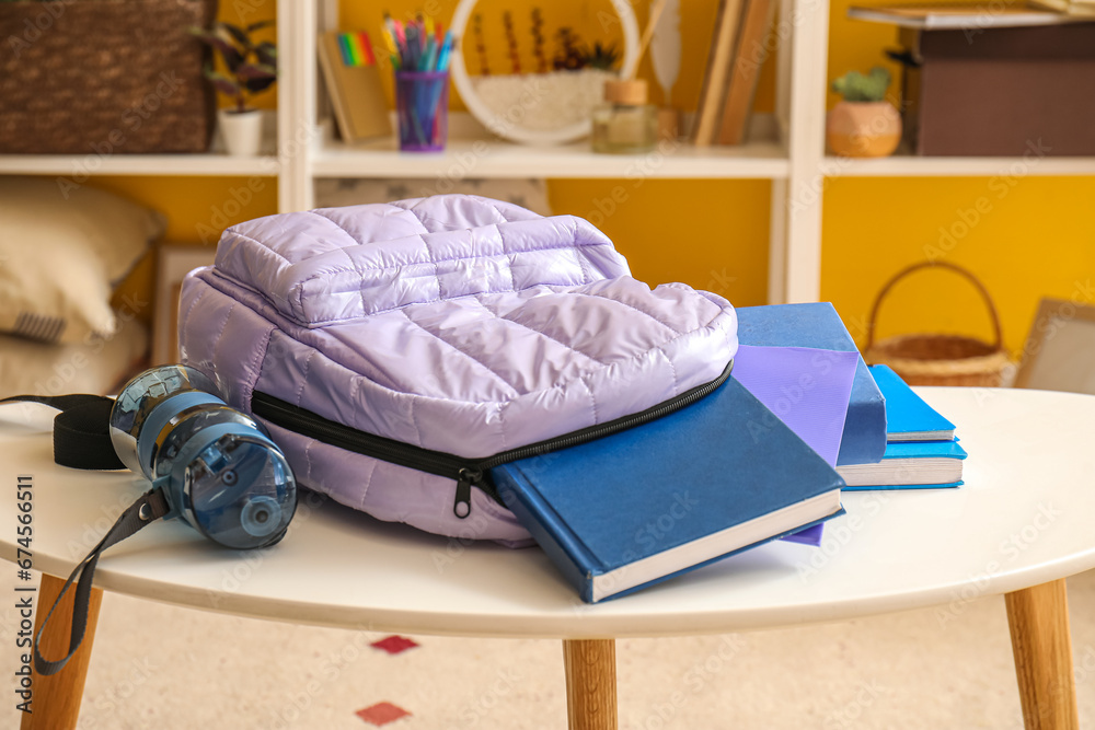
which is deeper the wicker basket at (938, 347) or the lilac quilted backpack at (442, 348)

Farther: the wicker basket

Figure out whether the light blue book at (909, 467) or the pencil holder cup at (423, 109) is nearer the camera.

the light blue book

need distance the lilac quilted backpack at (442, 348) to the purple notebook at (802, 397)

My estimate is 24 centimetres.

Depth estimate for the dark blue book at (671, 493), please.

About 97 centimetres.

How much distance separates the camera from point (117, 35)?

The depth is 199 centimetres.

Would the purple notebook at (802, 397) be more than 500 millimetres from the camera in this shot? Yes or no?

Yes.

